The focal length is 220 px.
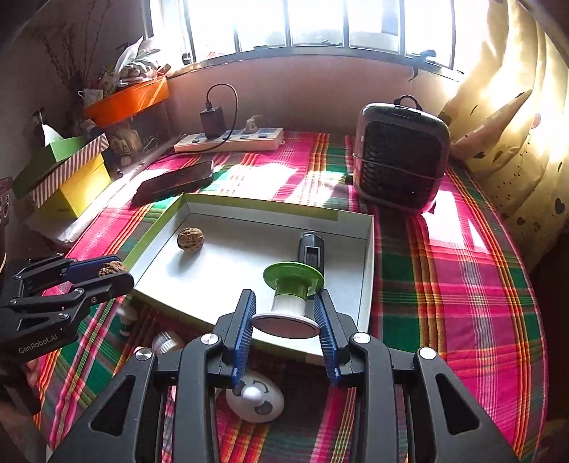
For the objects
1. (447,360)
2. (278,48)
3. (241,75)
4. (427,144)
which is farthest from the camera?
(241,75)

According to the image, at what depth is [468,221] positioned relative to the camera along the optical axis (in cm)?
25.3

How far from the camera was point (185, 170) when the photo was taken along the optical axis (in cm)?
37.9

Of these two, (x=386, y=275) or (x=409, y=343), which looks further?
(x=386, y=275)

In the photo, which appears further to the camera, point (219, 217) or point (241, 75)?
point (241, 75)

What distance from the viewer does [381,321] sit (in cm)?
17.2

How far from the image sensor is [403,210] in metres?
0.259

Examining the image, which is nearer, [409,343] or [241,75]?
[409,343]

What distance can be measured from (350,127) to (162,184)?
44.5 centimetres

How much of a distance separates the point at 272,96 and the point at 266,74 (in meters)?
0.064

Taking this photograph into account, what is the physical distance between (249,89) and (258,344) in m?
0.577

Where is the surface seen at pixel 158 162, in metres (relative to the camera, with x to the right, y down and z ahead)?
(-0.307, -0.172, 0.468)

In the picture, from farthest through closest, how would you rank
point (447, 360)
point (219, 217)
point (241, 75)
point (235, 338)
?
point (241, 75)
point (219, 217)
point (447, 360)
point (235, 338)

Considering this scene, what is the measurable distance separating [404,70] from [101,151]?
0.717 metres

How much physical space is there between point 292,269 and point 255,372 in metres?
0.088

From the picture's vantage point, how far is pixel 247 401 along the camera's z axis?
0.118m

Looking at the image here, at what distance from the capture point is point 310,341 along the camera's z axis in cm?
16.5

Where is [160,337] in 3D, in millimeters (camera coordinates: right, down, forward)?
(-101, 86, 147)

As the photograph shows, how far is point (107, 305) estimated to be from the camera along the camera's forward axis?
7.68 inches

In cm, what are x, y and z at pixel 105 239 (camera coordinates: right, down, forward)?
(-29.5, 1.0, 28.1)

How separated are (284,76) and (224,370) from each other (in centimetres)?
58.3

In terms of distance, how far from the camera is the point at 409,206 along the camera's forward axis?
0.816 feet

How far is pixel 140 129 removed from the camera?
478 mm
